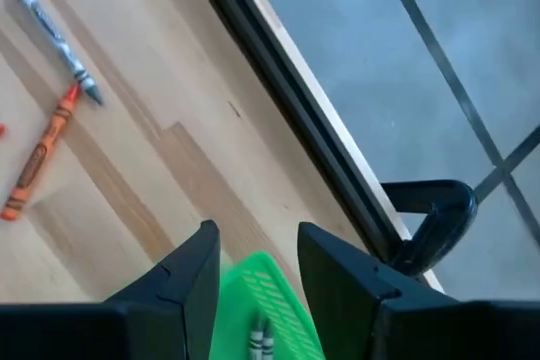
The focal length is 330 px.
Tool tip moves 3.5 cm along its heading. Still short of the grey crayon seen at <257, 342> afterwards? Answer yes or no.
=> yes
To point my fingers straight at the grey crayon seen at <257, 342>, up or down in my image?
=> The answer is down.
